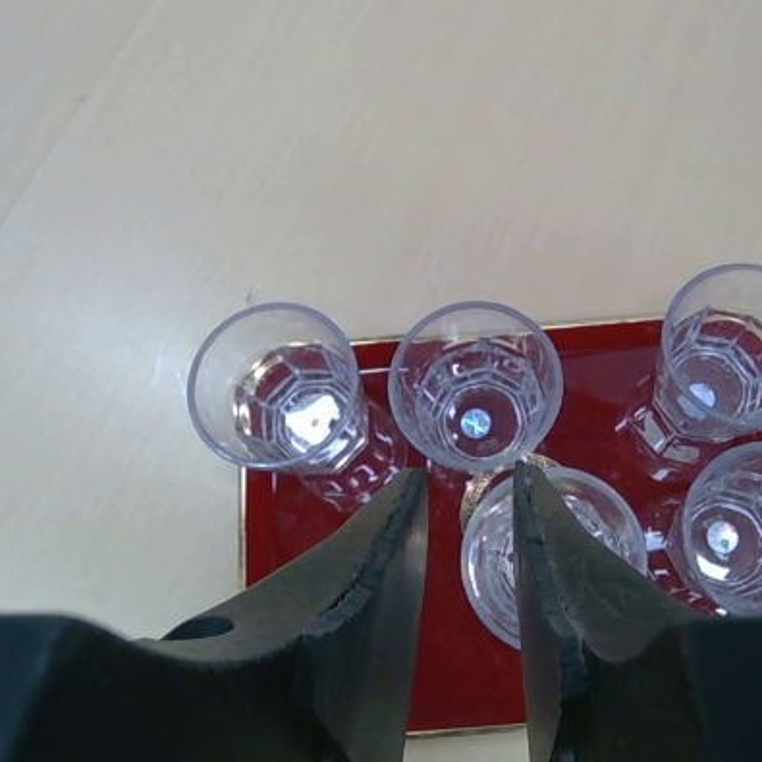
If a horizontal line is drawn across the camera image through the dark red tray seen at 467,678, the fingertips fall above it.
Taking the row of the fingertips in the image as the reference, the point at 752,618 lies below it.
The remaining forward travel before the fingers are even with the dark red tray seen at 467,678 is 0.03 m.
